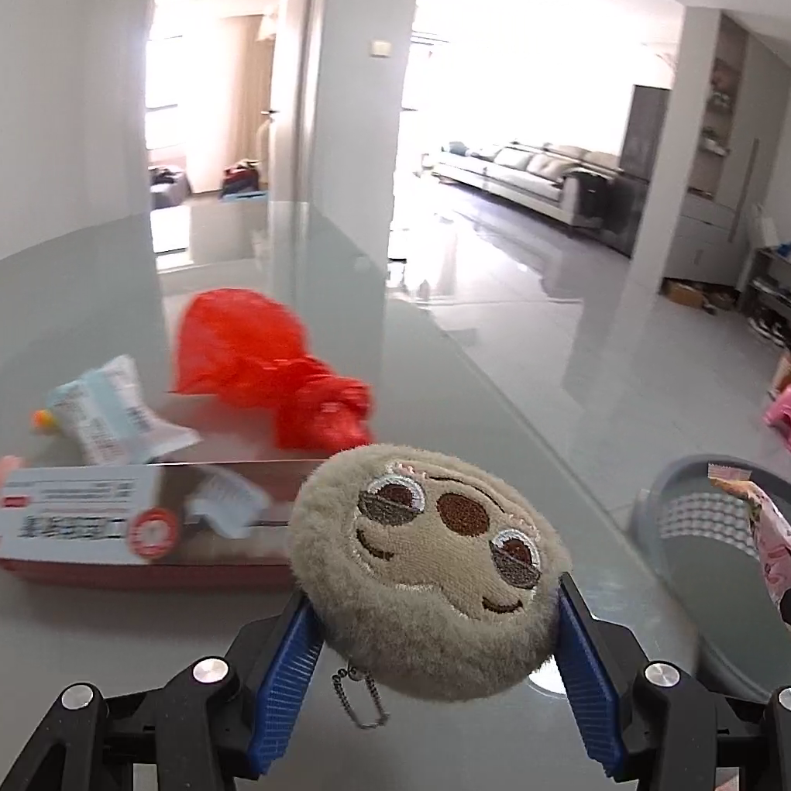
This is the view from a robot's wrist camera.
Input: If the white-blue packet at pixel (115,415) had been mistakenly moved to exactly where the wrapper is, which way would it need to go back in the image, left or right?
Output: left
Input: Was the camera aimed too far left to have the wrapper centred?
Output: yes
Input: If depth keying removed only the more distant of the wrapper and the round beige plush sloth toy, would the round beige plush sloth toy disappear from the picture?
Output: no
